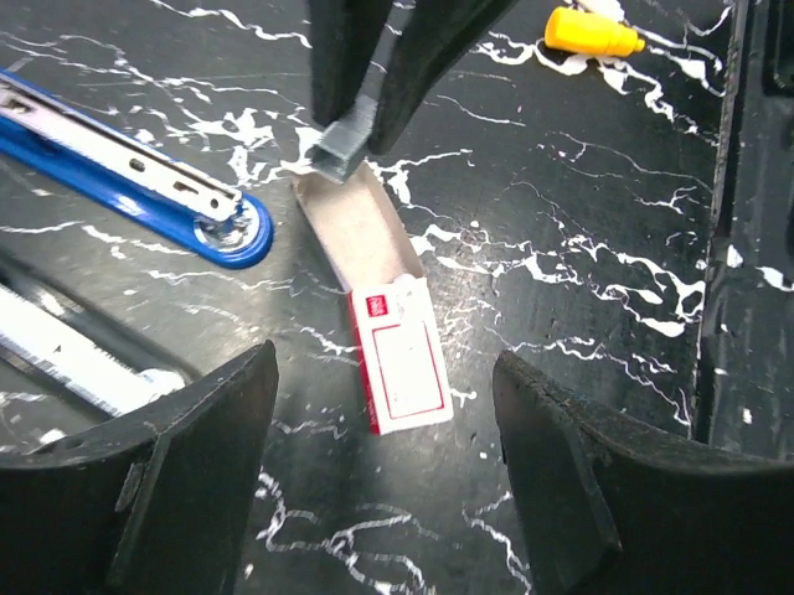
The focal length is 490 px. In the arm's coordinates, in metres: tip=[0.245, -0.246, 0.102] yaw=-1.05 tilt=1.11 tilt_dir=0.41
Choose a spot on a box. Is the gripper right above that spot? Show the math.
Box: pixel (354, 220)
Where the gripper would land: (346, 380)
Offset right in the image ≈ 0.001 m
Offset up in the image ≈ 0.081 m
Image right, in the arm's axes = (cos(yaw), sin(yaw)) = (cos(-1.05), sin(-1.05)) = (0.498, -0.867)
Image up, in the arm's axes = (-sin(yaw), cos(yaw)) = (0.867, 0.498)
Move = offset right * image right + offset up * image up = 0.001 * (0.498, -0.867) + 0.081 * (0.867, 0.498) = (0.071, 0.039) m
Goal = tip + move = (0.245, -0.246) + (0.071, 0.039) = (0.316, -0.207) m
Length of the move = sqrt(0.071^2 + 0.039^2) = 0.081 m
Lined up (within 0.02 m)? 0.081 >= 0.02, so no
